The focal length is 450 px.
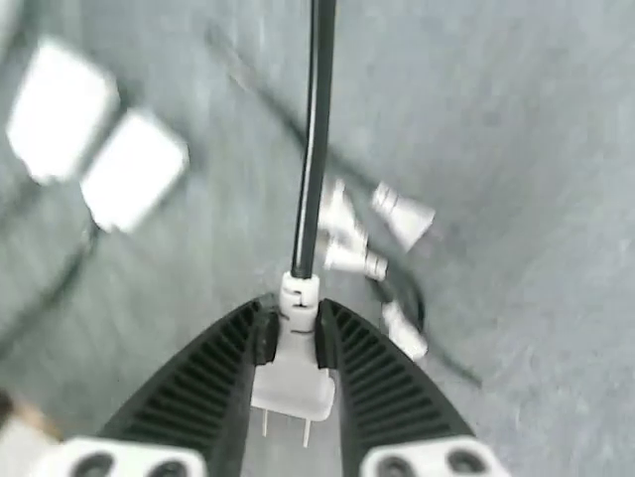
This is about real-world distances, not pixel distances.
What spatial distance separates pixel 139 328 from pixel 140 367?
0.02 m

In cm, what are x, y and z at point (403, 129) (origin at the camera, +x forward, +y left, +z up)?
(26.7, -4.6, 6.5)

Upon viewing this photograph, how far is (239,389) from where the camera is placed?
97 mm

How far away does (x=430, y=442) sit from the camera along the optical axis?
0.259 ft

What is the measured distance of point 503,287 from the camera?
1.012 ft

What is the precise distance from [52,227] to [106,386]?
97mm

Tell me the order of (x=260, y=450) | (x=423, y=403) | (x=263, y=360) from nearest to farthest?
(x=423, y=403) → (x=263, y=360) → (x=260, y=450)

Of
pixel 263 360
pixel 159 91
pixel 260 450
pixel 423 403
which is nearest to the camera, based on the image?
pixel 423 403

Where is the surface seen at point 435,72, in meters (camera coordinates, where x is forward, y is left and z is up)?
(0.263, -0.064, 0.098)

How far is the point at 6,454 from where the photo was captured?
0.26 m

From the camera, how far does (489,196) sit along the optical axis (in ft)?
0.95

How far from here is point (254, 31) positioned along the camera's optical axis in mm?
236

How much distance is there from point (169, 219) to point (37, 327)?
93mm

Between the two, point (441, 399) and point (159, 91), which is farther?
point (159, 91)

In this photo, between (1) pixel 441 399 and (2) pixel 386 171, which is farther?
(2) pixel 386 171

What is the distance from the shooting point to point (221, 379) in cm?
9.8

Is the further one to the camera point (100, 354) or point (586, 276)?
point (586, 276)

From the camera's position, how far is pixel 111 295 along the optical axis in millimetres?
252

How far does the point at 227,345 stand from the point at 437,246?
0.20m

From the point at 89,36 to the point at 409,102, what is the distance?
0.564 feet

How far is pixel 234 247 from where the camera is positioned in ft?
0.85

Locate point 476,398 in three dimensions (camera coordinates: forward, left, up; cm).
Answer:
(32.2, -10.8, -11.4)

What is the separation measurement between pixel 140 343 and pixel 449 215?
20.3 cm
